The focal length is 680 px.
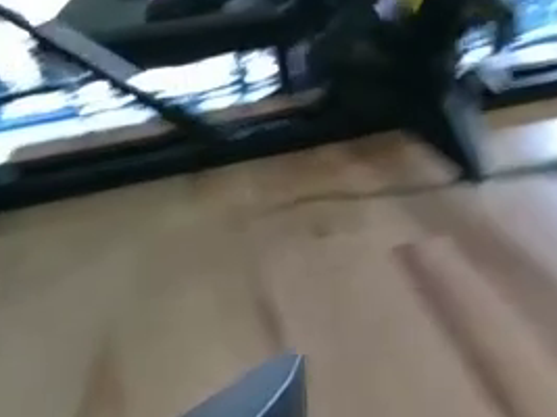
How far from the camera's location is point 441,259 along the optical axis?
46.1 cm

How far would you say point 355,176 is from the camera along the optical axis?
0.609 metres

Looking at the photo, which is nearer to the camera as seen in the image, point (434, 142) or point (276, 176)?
point (434, 142)

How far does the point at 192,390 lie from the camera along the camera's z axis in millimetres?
385

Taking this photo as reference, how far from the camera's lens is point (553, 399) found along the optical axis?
322 mm

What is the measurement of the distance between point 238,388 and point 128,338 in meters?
0.370

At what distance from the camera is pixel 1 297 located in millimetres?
523

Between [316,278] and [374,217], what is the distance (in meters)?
0.092

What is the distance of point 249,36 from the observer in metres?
1.016

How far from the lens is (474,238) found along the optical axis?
47.6 centimetres

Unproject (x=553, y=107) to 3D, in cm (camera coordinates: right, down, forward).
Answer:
(28.9, -10.7, 68.7)

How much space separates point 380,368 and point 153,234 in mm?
263

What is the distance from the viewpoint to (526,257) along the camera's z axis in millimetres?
444

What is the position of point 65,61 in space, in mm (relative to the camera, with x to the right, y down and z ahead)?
(-175, -122, 621)

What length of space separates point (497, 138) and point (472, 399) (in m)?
0.363

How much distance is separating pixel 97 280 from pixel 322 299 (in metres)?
0.177

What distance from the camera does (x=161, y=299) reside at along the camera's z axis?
480mm

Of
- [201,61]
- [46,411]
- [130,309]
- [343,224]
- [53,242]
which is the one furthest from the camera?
[201,61]

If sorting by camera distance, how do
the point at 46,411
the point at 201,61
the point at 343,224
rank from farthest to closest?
1. the point at 201,61
2. the point at 343,224
3. the point at 46,411

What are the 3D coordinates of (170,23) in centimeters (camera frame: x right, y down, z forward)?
(-14.6, -25.8, 101.7)

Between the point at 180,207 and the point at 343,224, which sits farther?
the point at 180,207

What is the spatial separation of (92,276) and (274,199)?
6.33 inches
